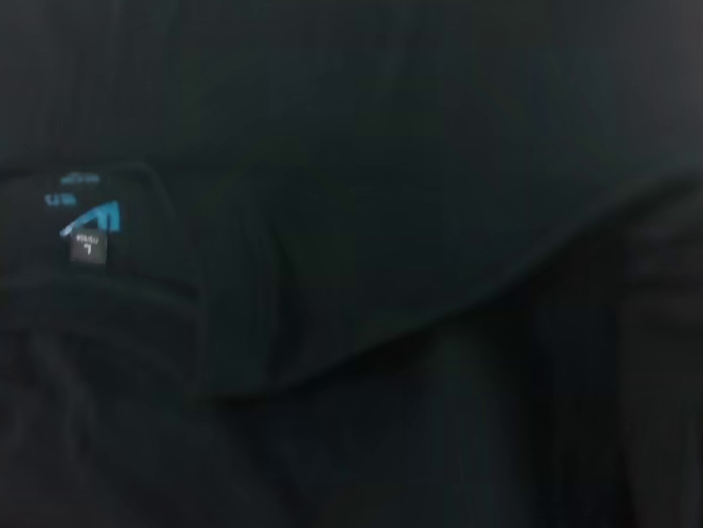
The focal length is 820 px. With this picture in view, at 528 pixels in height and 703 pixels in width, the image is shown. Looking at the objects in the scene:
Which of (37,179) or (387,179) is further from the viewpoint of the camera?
(37,179)

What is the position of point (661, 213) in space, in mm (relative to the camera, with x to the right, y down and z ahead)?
(91, -15, 242)

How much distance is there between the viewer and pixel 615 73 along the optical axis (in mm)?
266

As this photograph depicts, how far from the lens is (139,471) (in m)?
0.286

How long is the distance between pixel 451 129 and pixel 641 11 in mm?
71

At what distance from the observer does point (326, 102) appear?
31.3cm

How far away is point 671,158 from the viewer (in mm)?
247

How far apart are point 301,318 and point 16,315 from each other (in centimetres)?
13.3

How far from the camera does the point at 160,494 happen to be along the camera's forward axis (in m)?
0.279

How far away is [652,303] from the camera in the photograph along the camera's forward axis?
0.235 m

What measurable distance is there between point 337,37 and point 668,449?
195mm

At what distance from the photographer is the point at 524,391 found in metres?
0.241

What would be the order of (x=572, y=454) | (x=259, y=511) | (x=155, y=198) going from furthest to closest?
1. (x=155, y=198)
2. (x=259, y=511)
3. (x=572, y=454)

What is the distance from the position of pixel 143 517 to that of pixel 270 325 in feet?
0.255

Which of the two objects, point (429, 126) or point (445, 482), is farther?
point (429, 126)

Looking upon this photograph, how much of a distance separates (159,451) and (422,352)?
101 millimetres

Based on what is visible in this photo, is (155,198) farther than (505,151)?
Yes

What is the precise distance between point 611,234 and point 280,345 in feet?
0.373

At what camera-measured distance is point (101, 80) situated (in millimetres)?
376

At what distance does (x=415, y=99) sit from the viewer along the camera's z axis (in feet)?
0.971

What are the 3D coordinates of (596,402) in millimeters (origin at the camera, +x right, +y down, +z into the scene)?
(69, 39, 231)

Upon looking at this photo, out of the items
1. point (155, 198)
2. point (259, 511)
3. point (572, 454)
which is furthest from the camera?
point (155, 198)

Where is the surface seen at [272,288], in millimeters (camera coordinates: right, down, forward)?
(-28, 9, 291)
